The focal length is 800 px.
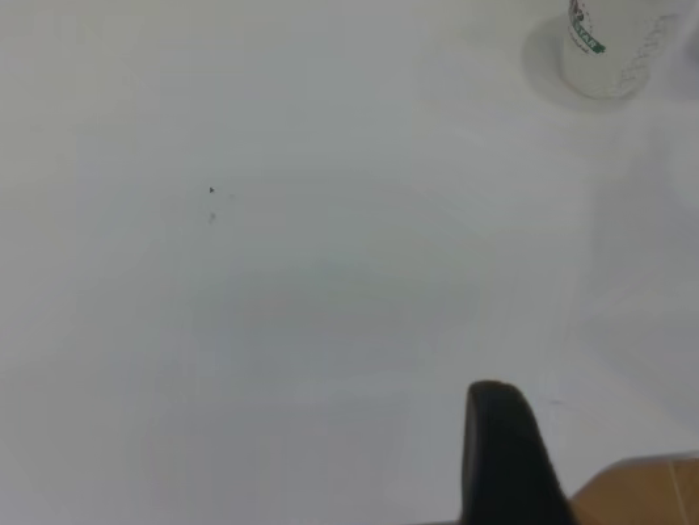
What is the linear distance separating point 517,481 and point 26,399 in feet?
1.461

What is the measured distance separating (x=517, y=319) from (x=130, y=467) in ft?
0.809

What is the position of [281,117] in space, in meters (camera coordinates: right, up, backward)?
(-0.049, 0.104, -0.571)

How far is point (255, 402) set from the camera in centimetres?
47.9

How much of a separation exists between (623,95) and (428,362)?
0.245m

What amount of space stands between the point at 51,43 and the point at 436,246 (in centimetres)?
33.0

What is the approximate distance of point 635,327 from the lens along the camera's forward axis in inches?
19.50

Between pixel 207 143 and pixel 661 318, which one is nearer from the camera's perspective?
pixel 661 318

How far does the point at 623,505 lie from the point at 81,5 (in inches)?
40.48

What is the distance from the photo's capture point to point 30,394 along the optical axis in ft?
1.590

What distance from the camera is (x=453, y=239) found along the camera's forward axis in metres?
0.525

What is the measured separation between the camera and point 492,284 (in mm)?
510

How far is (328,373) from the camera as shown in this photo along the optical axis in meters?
0.486

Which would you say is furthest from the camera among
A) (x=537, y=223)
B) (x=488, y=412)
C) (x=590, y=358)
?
(x=537, y=223)

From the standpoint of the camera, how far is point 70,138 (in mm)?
566

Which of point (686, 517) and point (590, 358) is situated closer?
point (590, 358)

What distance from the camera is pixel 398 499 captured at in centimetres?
45.3

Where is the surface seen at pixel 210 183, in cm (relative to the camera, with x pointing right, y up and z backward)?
(-9.5, 5.4, -54.8)

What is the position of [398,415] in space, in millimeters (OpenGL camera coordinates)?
(28, -90, -474)

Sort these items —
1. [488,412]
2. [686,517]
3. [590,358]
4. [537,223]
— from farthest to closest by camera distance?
[686,517]
[537,223]
[590,358]
[488,412]

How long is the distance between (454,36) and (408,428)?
0.299 m

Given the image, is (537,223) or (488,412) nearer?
(488,412)

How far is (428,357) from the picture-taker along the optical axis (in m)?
0.489
